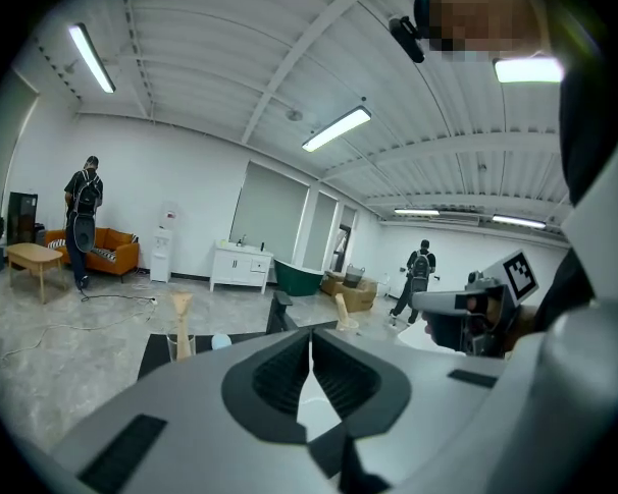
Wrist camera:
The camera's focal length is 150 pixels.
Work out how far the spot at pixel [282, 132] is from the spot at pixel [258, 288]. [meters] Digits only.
2.95
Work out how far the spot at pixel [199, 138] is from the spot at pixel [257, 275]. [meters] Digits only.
2.85
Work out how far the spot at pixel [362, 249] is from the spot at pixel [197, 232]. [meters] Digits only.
4.57
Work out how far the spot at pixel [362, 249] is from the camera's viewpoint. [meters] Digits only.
4.95
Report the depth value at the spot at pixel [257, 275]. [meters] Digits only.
2.69
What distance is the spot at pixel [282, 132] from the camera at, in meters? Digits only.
2.31
